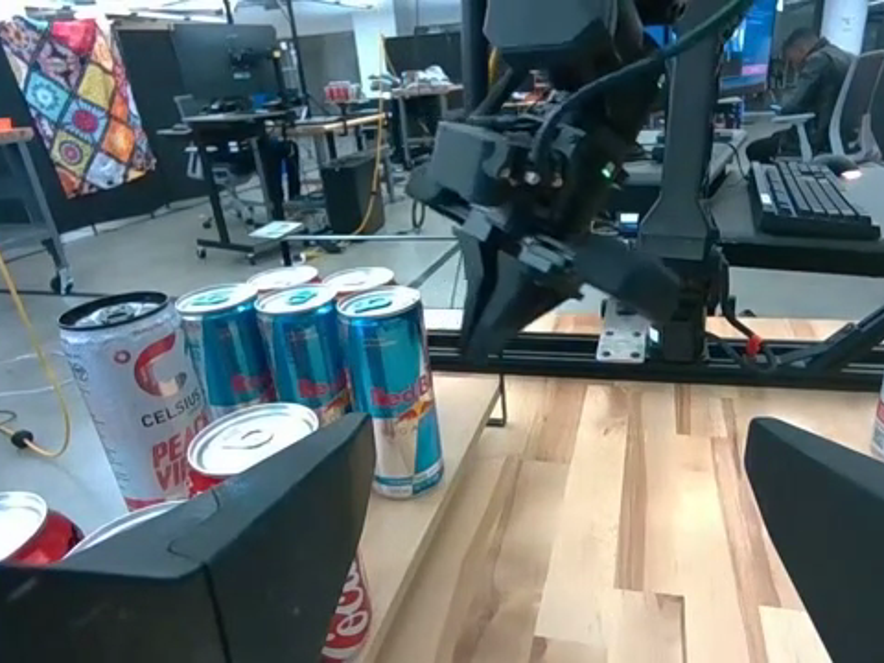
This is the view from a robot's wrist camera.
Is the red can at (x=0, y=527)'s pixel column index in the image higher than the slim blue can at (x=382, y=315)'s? No.
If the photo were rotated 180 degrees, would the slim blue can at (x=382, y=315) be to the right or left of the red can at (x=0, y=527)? Left.
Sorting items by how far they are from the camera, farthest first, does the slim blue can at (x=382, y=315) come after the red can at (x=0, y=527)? No.
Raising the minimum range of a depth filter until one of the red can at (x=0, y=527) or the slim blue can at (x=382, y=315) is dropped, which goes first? The red can.
